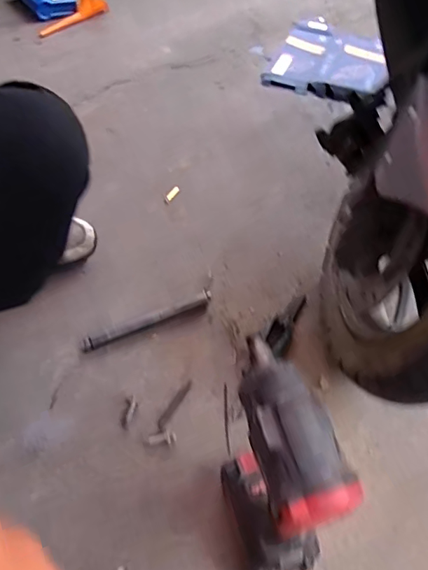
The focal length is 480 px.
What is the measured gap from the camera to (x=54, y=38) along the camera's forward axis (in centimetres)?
124.9

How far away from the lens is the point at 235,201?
2.929ft

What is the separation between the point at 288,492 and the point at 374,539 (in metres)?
0.256

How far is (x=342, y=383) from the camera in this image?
652 millimetres

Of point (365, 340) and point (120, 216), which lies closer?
point (365, 340)

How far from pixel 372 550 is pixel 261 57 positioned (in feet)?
3.662

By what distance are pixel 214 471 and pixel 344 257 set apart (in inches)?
11.60

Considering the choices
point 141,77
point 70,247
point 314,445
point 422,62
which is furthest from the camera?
point 141,77

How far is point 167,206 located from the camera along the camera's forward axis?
2.800ft

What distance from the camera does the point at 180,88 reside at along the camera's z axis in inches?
41.39

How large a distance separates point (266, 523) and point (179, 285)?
36.0 centimetres

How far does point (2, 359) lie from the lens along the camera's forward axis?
0.644 metres

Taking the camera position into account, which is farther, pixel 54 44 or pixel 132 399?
pixel 54 44

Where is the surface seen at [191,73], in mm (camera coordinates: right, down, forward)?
(-54, -512, 1115)

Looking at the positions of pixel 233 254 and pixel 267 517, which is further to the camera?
pixel 233 254

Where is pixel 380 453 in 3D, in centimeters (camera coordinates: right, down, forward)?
(20.1, 20.3, 58.7)

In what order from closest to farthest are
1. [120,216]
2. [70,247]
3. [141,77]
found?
[70,247] < [120,216] < [141,77]

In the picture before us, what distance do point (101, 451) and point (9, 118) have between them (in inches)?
15.89

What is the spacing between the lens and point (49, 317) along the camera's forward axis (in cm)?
69.6

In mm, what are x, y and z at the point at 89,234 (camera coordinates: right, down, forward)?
(-192, -79, 737)

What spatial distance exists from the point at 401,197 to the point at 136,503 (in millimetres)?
435

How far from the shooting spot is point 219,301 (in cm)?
72.6

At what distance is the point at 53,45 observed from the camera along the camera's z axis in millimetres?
1220
